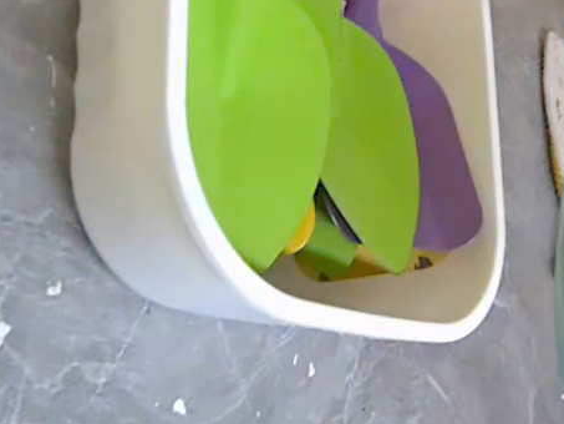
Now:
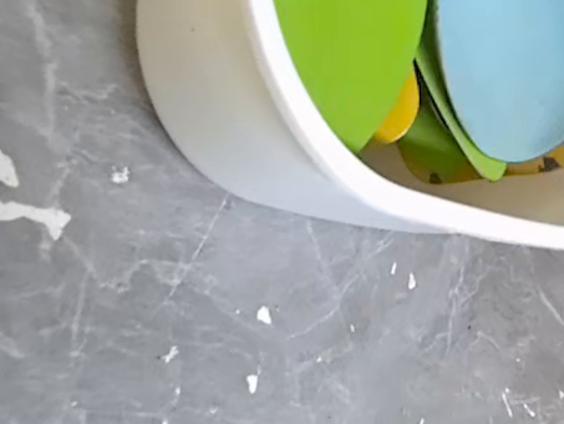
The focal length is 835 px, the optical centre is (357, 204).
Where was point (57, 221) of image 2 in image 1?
out of view
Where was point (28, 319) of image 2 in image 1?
out of view
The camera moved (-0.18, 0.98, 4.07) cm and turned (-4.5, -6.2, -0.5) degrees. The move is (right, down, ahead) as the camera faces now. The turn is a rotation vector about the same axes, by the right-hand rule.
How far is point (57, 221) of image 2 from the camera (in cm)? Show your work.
In image 1: out of view, so can't triangulate
Depth by eye ≈ 19.6 cm
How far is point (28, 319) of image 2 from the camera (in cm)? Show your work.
In image 1: out of view, so can't triangulate
Depth by eye ≈ 18.7 cm
